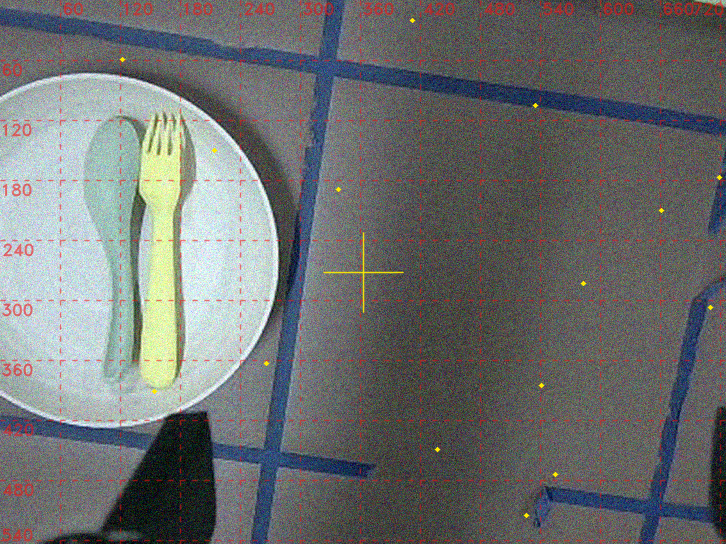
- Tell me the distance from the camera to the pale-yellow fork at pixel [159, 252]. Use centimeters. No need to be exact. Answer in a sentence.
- That's 48cm.
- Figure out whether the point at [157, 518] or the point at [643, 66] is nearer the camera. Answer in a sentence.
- The point at [157, 518] is nearer the lens.
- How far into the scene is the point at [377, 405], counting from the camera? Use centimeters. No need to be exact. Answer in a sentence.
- The camera is 51cm from the point at [377, 405].
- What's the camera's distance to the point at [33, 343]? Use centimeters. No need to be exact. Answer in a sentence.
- The depth is 51cm.
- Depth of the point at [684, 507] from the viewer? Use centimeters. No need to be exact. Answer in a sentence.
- It's about 52cm away.
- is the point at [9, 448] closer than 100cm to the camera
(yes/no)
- Yes
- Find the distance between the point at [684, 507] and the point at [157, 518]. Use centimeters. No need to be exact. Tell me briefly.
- Somewhere around 48cm.
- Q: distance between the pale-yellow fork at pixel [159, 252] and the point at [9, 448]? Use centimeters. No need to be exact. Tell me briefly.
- About 16cm.
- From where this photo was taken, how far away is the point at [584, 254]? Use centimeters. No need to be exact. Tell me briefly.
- Around 49cm.
